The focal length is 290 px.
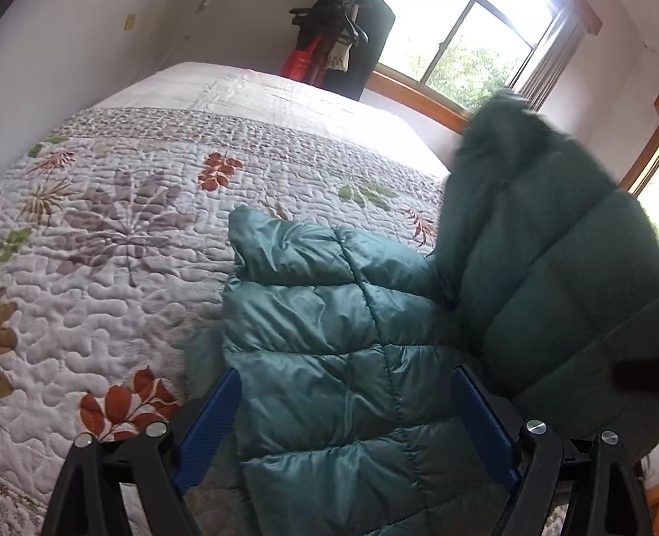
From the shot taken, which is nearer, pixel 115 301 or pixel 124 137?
pixel 115 301

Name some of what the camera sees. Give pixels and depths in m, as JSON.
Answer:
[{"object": "quilted bedspread", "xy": [109, 249], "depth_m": 0.216}]

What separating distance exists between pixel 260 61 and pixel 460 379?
6.150ft

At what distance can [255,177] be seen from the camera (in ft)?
1.240

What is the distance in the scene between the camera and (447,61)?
1.610 metres

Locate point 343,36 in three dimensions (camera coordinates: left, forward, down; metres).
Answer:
(-0.053, 1.191, -1.236)

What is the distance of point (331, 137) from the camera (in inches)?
24.05

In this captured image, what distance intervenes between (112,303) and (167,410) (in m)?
0.099

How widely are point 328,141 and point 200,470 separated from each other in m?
0.600

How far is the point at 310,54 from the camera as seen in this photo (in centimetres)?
131.4

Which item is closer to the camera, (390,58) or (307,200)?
(307,200)

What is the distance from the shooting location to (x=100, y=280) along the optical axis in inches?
7.60

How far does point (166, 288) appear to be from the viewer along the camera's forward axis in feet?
0.707

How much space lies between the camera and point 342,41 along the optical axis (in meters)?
1.216

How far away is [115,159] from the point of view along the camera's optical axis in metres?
0.306

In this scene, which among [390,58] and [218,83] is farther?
[390,58]

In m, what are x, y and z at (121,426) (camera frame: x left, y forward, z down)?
(0.136, 0.131, 0.097)

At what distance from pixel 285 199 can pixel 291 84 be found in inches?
32.01
